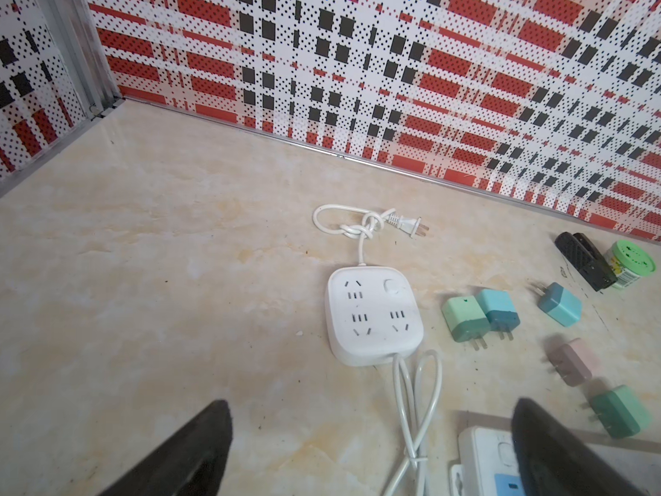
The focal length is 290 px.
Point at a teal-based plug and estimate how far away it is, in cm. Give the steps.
Location: (494, 301)
Endpoints: (488, 289), (512, 337)
Size in the image = √((512 − 488)² + (337 − 289)²) = 54 px
Physical size ≈ 6.5 cm
Distance from the camera = focal length × physical size ÷ size in the image = 290 × 6.5 ÷ 54 = 34.9 cm
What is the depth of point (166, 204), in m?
0.35
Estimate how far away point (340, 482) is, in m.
0.23
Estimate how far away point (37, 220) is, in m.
0.29
